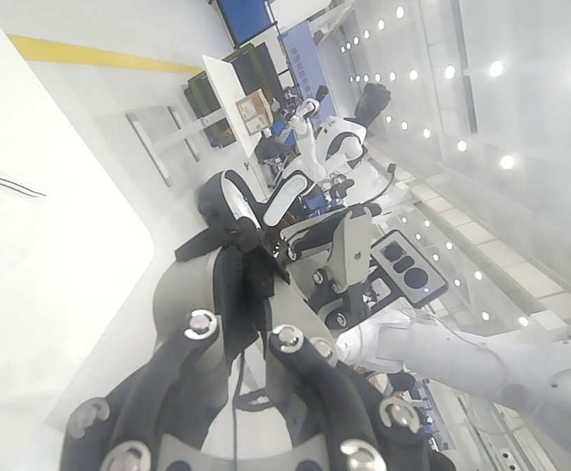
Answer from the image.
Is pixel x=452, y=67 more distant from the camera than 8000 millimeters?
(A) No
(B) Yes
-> (A) No
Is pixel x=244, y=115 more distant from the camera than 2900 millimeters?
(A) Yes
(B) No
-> (B) No
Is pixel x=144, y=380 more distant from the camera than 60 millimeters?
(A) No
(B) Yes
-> (B) Yes
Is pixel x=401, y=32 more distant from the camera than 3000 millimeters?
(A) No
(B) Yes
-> (B) Yes
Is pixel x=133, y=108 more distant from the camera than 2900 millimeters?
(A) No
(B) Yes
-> (A) No
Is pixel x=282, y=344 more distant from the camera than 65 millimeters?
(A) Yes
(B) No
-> (A) Yes
